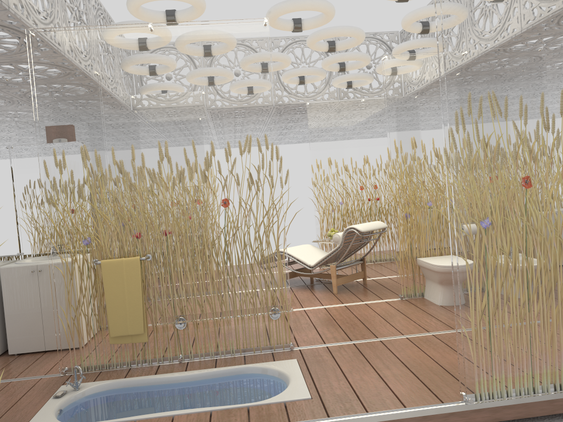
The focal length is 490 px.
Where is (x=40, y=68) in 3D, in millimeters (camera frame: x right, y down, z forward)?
(-1782, -1054, 3604)

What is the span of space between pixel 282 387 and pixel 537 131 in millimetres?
2225

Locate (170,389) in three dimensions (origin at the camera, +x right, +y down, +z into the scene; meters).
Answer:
(-0.77, 1.24, 3.39)

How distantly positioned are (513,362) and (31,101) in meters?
4.70

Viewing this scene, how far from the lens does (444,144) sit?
2714 mm

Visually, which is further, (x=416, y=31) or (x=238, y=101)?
(x=416, y=31)

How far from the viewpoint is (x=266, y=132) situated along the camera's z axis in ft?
12.4

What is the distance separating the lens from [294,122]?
11.1 metres

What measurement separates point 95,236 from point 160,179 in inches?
25.5

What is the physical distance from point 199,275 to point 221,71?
1.58 metres

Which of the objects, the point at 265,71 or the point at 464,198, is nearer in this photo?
the point at 464,198

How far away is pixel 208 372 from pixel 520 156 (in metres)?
2.51

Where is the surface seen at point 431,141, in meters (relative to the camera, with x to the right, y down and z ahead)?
(1.61, -0.74, 5.21)

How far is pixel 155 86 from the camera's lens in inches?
145

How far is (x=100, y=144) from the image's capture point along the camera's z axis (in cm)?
367

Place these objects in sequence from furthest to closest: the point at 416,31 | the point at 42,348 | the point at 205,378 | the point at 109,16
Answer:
the point at 109,16 > the point at 416,31 > the point at 42,348 > the point at 205,378

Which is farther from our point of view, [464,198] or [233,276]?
[233,276]

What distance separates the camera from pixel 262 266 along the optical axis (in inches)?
150

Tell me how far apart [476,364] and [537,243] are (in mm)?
750

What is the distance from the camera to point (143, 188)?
3.71 m

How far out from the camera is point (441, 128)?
521 cm

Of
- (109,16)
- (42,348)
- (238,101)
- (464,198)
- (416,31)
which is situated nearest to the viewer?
(464,198)

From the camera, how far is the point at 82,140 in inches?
144
